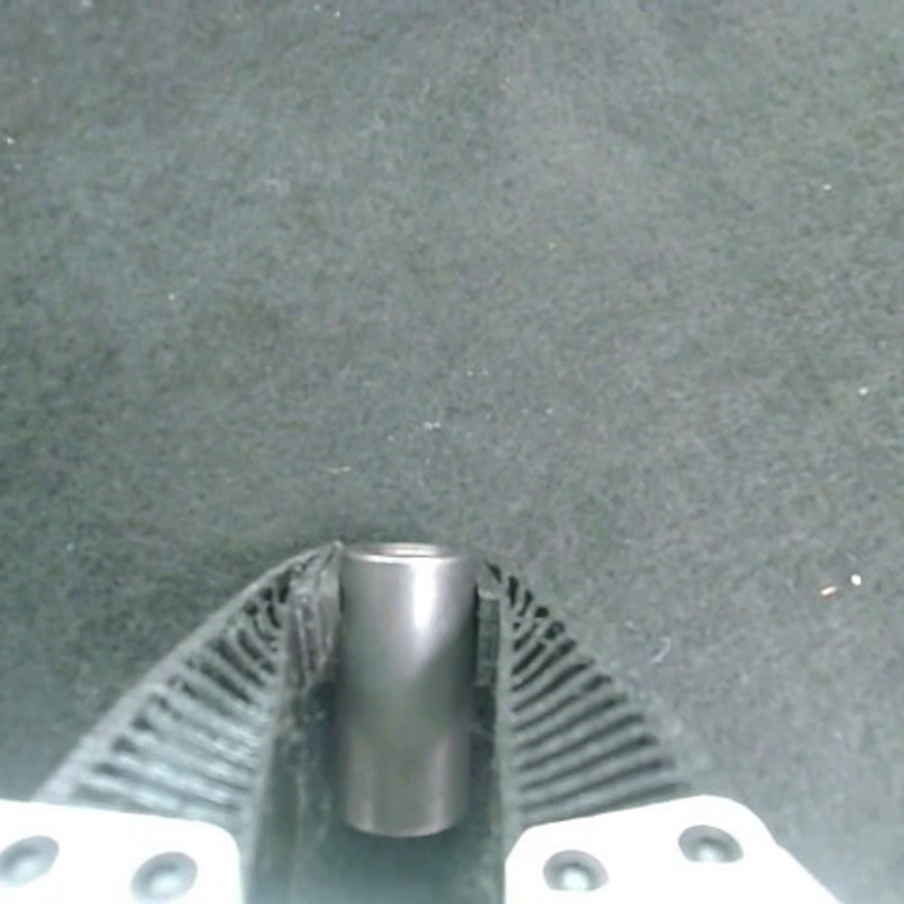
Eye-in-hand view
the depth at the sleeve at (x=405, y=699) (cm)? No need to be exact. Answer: 11 centimeters.
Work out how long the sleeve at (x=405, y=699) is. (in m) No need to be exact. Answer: 0.04 meters.
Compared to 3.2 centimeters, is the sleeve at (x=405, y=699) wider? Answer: No.
